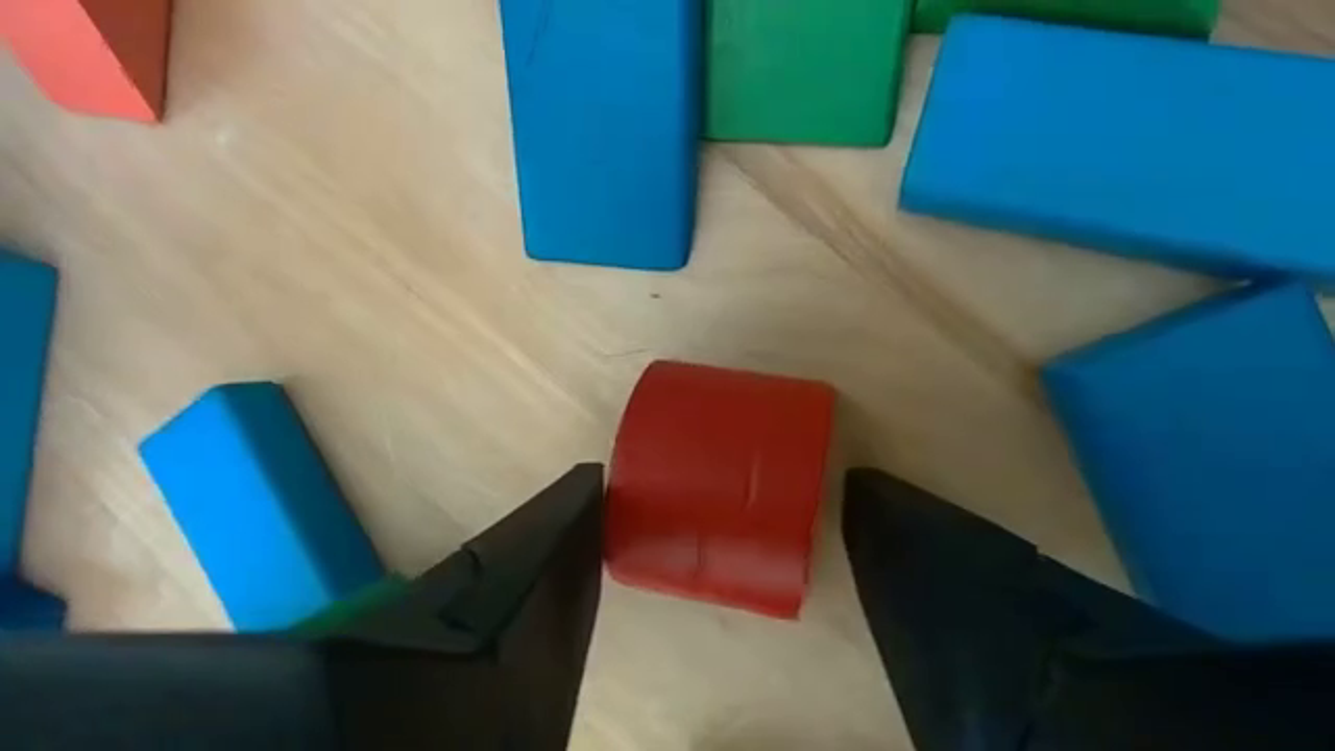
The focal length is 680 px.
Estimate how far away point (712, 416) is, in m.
0.097
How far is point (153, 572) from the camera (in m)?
0.148
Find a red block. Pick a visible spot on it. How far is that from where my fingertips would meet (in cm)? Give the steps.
Where the fingertips would meet: at (735, 501), depth ≈ 11.0 cm
Red block: at (720, 487), depth ≈ 9.3 cm
Ahead = object depth − fingertip depth = 9.3 − 11.0 = -1.7 cm
Right of the fingertips ≈ -0.4 cm
Down from the fingertips ≈ -0.5 cm
Straight-line distance = √(ahead² + right² + down²) = √((-1.7)² + (-0.4)² + (-0.5)²) = 1.8 cm
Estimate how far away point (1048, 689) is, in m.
0.062
